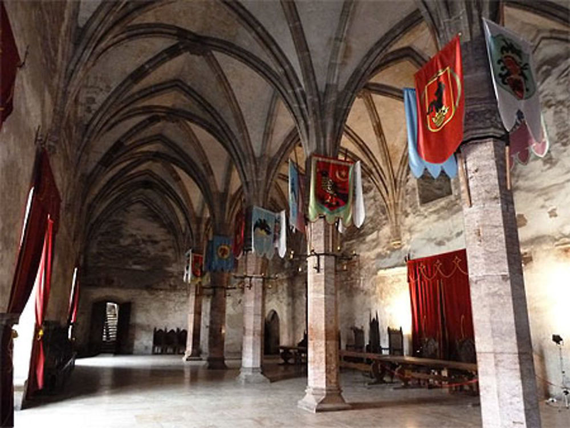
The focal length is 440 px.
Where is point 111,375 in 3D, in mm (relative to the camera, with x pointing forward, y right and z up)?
(13102, -5131, -4769)

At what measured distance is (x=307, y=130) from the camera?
9.79 metres

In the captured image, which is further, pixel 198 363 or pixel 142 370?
pixel 198 363

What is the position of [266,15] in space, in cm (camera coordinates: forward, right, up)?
(998, -42, 447)

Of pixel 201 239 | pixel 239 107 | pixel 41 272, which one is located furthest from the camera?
pixel 201 239

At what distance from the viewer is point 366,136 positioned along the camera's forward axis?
14820 mm

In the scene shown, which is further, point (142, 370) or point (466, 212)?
point (142, 370)

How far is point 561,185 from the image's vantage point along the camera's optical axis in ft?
31.5

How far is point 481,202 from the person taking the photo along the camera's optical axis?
5.30 meters

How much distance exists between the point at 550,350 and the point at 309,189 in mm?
6137

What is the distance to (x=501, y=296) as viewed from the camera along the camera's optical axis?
4926 mm

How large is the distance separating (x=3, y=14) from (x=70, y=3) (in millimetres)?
4650

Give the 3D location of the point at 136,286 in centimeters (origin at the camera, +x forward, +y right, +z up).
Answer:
(2417, -810, -395)

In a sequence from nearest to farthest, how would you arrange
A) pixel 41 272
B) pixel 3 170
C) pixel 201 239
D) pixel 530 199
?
pixel 3 170
pixel 41 272
pixel 530 199
pixel 201 239

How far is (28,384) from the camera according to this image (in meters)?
8.24

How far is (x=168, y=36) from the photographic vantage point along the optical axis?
11.0m

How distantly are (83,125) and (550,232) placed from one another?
38.7 ft

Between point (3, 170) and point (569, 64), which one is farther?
point (569, 64)

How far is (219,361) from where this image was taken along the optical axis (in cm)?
1569

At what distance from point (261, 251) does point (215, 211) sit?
539 cm

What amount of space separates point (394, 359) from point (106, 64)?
10.7 m

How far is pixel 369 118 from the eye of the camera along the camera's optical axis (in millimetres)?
14164

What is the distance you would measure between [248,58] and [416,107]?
18.8 feet
